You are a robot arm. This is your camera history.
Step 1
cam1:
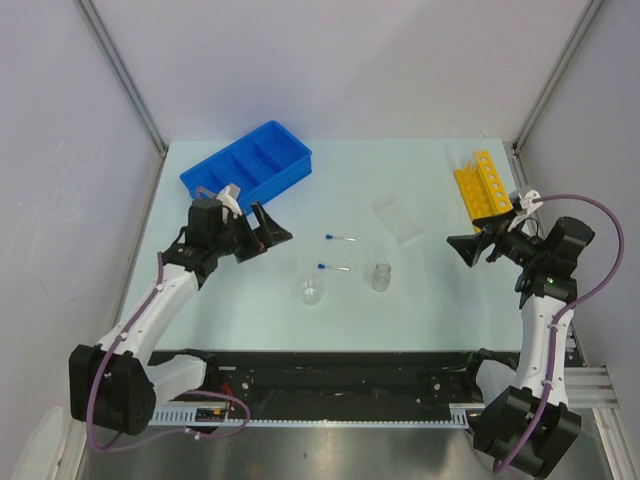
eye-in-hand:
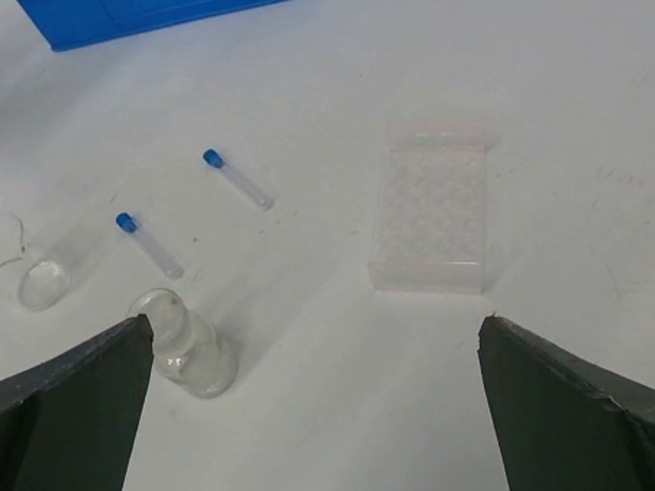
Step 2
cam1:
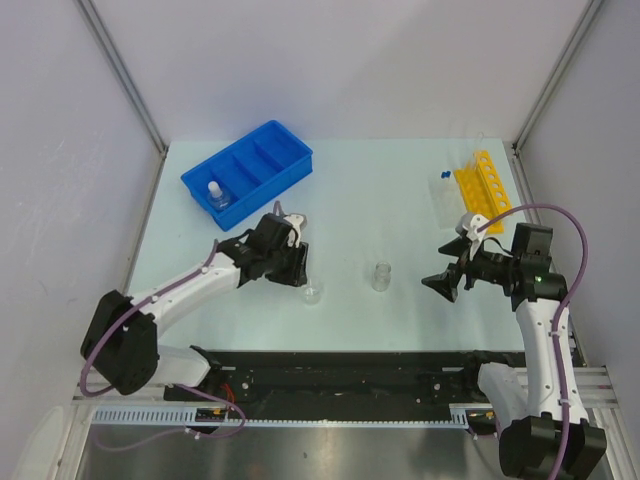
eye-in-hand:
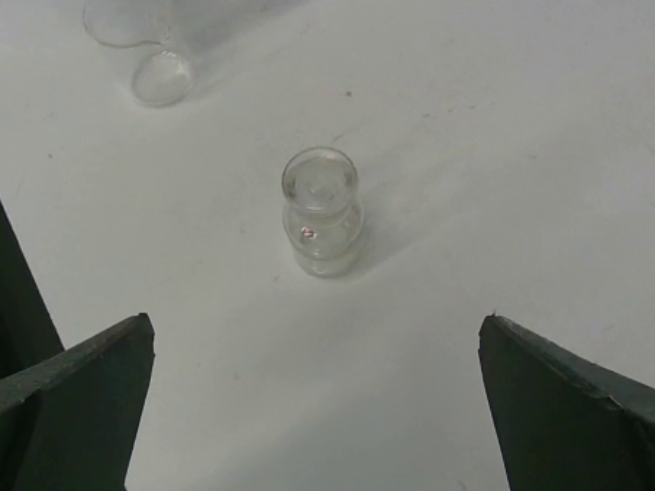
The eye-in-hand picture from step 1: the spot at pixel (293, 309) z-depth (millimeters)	417
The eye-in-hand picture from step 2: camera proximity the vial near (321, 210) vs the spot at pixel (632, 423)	spot at pixel (632, 423)
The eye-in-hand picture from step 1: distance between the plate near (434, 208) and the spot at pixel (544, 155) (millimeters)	96
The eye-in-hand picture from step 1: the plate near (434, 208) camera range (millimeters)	438
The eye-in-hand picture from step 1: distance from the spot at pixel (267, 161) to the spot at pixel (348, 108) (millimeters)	89
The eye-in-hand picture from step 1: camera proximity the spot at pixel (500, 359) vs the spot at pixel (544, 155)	spot at pixel (500, 359)
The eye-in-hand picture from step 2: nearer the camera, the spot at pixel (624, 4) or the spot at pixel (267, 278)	spot at pixel (267, 278)
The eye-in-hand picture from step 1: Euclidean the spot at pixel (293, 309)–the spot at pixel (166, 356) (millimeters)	109
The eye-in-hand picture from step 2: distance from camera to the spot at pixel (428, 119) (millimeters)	397
